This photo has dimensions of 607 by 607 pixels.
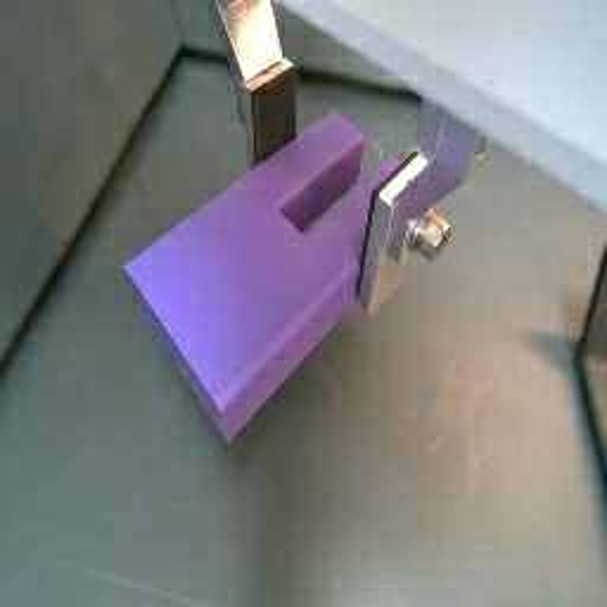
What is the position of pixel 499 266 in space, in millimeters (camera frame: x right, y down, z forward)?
(110, -16, 200)

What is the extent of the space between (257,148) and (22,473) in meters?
0.132

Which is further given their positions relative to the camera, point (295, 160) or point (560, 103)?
point (295, 160)

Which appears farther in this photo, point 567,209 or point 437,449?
point 567,209

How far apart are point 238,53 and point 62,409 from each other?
0.418ft

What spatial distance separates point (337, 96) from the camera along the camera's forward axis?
265 mm

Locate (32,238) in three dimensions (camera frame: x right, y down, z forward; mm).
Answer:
(-121, -23, 169)

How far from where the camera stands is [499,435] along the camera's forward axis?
0.515 ft

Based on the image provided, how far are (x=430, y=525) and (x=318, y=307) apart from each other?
0.251 feet

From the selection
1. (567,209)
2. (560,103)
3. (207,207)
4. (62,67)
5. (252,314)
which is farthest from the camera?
(567,209)

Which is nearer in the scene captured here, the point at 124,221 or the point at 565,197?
the point at 124,221

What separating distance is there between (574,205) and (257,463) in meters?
0.225

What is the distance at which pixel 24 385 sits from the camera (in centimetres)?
15.5

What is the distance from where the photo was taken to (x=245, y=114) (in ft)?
0.495

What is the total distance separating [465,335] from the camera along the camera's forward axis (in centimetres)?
17.9

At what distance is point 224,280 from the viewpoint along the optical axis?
4.95 inches

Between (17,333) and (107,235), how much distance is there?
5.4 centimetres

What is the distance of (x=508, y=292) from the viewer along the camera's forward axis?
0.631 ft

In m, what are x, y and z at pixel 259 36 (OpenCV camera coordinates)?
(-0.014, -0.077, 0.141)

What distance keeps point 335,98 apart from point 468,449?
0.196 m

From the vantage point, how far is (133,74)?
0.755ft

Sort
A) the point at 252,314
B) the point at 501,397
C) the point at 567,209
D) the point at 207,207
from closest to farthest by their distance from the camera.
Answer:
the point at 252,314
the point at 207,207
the point at 501,397
the point at 567,209

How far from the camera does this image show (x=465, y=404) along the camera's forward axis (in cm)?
16.2
